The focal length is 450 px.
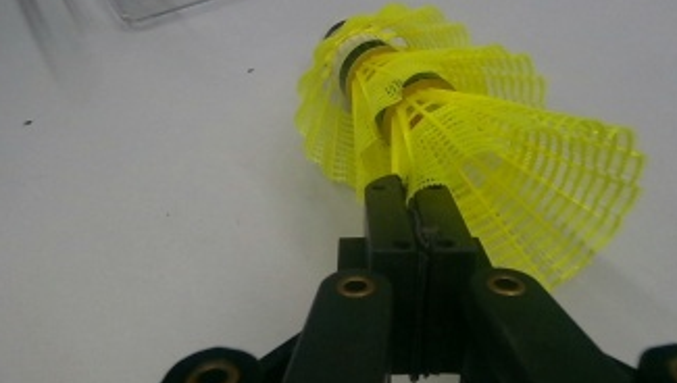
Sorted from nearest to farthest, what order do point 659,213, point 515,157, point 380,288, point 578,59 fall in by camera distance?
point 380,288 → point 515,157 → point 659,213 → point 578,59

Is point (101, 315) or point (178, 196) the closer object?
point (101, 315)

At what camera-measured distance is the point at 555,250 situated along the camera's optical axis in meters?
0.138

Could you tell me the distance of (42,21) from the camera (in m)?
0.242

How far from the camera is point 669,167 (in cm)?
17.2

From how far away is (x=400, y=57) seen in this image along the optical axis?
0.151m

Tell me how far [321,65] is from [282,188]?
0.158ft

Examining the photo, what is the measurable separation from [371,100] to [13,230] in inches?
5.15

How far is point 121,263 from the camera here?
152mm

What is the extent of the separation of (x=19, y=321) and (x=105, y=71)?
121mm

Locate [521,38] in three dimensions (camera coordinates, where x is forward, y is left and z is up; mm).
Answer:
(228, -95, 79)

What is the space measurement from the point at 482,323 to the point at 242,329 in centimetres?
8.9

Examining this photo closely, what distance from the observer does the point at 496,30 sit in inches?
9.15

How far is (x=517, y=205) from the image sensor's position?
0.462ft

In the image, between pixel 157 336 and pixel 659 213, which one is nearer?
pixel 157 336

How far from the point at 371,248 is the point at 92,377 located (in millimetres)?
99

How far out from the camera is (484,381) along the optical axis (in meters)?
0.068

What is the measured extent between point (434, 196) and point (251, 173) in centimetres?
9.4

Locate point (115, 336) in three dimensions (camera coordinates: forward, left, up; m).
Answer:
(0.137, 0.065, -0.043)

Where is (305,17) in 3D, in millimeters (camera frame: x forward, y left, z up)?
(242, 17, 93)

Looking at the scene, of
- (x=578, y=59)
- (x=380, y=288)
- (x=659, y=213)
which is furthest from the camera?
(x=578, y=59)

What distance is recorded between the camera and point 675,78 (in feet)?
0.674
